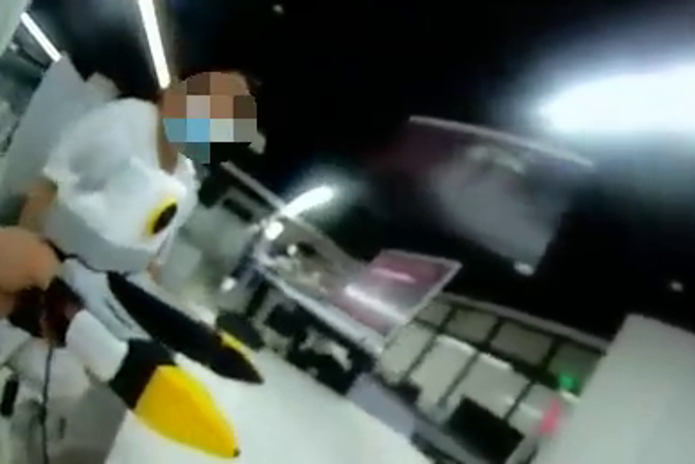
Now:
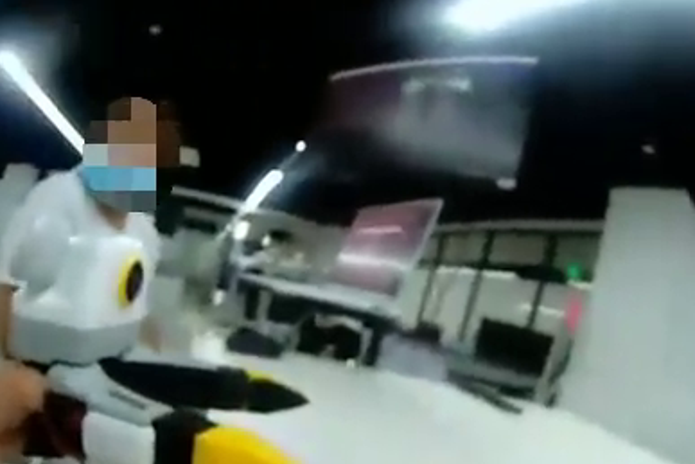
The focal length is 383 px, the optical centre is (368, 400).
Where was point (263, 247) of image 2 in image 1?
[287, 254]
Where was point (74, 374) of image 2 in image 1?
[84, 274]
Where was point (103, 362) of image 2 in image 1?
[110, 274]
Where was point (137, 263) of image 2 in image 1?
[173, 206]
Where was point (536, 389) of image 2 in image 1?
out of view
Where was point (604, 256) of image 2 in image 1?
[599, 374]
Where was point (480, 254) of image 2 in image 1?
[484, 336]
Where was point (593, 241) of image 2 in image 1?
[594, 358]
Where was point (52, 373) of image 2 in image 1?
[67, 263]
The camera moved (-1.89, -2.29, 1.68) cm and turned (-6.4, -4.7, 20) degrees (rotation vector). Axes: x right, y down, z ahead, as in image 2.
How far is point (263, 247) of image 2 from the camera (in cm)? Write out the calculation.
In image 1: (287, 254)
Lens distortion: too large to triangulate
Depth by eye ~ 465.6 cm
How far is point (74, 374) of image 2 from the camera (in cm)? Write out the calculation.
In image 1: (84, 274)
Lens distortion: too large to triangulate
Depth by eye ~ 15.0 cm
